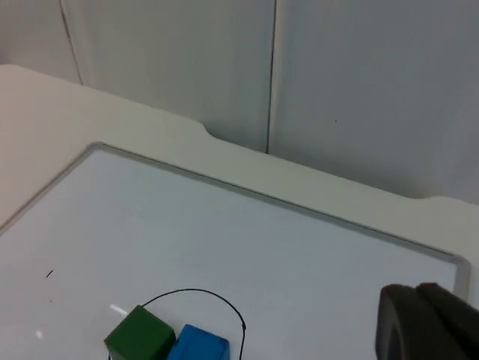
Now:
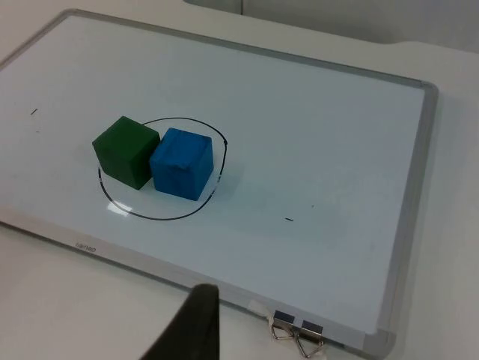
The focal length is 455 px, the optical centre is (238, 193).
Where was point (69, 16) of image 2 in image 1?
[94, 151]
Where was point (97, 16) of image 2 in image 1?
[122, 154]
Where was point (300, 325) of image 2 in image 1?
out of view
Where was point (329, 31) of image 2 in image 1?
[354, 174]
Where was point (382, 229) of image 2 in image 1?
out of view
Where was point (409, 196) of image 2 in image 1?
out of view
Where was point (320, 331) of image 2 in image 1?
out of view
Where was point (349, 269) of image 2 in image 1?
out of view
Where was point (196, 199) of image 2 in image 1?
out of view
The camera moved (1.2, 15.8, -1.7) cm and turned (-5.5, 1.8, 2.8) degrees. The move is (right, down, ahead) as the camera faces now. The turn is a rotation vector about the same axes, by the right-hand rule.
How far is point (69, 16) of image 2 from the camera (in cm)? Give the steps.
In image 1: (94, 151)
Lens distortion: small
Corrected for the turn = (94, 151) rotated by (5.5, -1.8, -2.8) degrees = (73, 113)
Parallax in y = 113 - 16 = 97 px
Pixels from centre = 113 - 193 = -80 px
Depth = (focal length * move down - pixels from centre * move ahead) / parallax = (455 * 15.8 - (-80) * (-1.7)) / 97 = (7189 - 136) / 97 = 7053 / 97 = 72.7 cm
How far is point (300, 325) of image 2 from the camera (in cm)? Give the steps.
In image 1: out of view, so can't triangulate
Depth by eye ~ 38.9 cm
